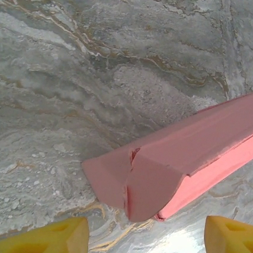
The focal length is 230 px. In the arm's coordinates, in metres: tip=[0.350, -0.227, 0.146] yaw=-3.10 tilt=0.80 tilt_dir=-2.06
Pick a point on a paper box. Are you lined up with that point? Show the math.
Paper box: pixel (205, 148)
Going straight down, the gripper lands at: (127, 224)
Gap right in the picture: about 0.031 m
Gap up in the picture: about 0.036 m
Picture right, in the arm's axes = (cos(yaw), sin(yaw)) = (cos(-3.10), sin(-3.10)) = (-0.999, -0.042)
Picture up, in the arm's axes = (-sin(yaw), cos(yaw)) = (0.042, -0.999)
Move = gap right * picture right + gap up * picture up = 0.031 * (-0.999, -0.042) + 0.036 * (0.042, -0.999) = (-0.029, -0.037) m
New position = tip + move = (0.350, -0.227) + (-0.029, -0.037) = (0.321, -0.264) m
Length of the move = sqrt((-0.029)^2 + (-0.037)^2) = 0.047 m
Lined up (within 0.02 m)? 0.047 >= 0.02, so no
